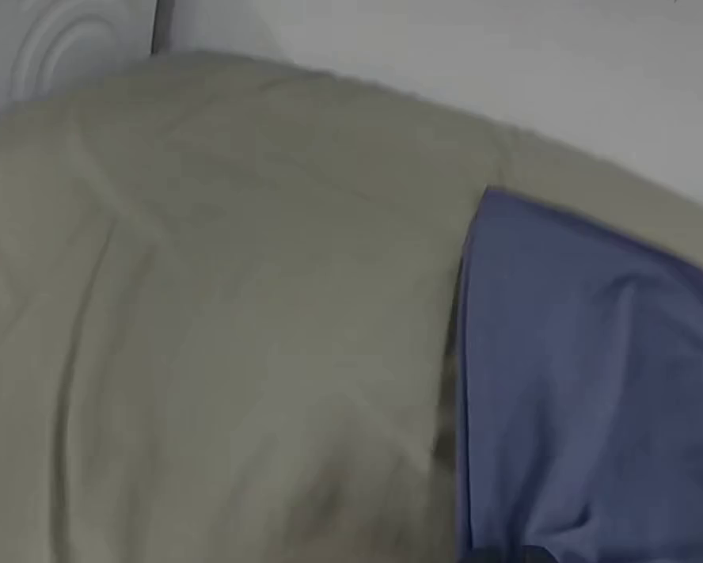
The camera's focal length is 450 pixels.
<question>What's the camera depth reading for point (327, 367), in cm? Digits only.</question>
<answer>24.2</answer>
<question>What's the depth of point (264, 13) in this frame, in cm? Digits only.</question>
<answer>112.1</answer>
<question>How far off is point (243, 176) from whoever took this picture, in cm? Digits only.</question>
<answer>41.3</answer>
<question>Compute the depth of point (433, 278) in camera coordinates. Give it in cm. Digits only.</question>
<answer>32.2</answer>
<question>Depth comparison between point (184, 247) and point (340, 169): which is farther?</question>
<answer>point (340, 169)</answer>
